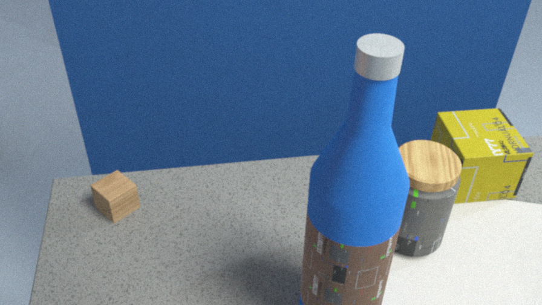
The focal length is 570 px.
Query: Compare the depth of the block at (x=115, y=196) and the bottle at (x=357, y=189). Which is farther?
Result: the block
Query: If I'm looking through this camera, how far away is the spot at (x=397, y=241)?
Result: approx. 60.7 centimetres
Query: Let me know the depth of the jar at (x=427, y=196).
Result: approx. 55.7 centimetres
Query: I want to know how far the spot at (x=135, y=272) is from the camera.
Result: approx. 59.9 centimetres
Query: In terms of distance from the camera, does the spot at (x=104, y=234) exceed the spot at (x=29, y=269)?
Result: nope
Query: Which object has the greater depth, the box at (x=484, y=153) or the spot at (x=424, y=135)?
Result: the spot at (x=424, y=135)
